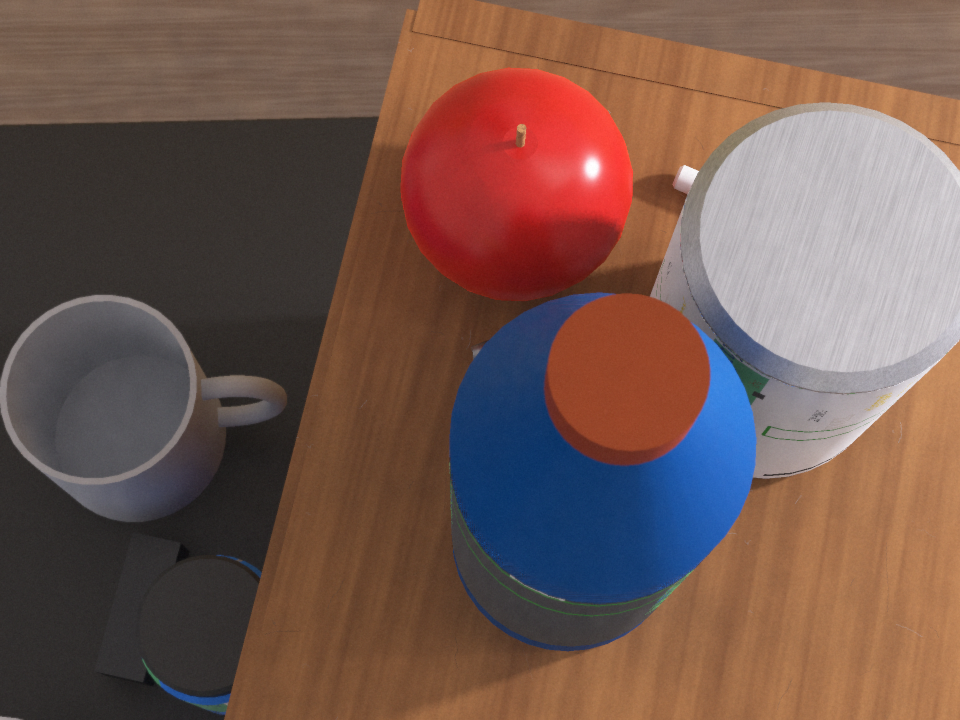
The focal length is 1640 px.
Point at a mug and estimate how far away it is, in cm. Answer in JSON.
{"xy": [122, 407], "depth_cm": 84.0}
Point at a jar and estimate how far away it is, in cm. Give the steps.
Pixel: (197, 627)
Edge pixels: (173, 695), (209, 555)
Apparent span = √((209 - 173)² + (695 - 555)²) = 145 px
Real span ≈ 6.1 cm
Distance = focal length × real span / apparent span = 1640 × 6.1 / 145 = 69.0 cm
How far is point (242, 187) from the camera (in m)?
0.877
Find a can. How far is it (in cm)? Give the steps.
Pixel: (820, 271)
Edge pixels: (743, 126), (898, 398)
Apparent span = √((898 - 743)² + (398 - 126)²) = 313 px
Real span ≈ 7.6 cm
Distance = focal length × real span / apparent span = 1640 × 7.6 / 313 = 39.8 cm
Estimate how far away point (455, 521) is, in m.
0.403
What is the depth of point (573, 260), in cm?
45.7
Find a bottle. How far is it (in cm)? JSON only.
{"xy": [593, 466], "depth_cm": 31.8}
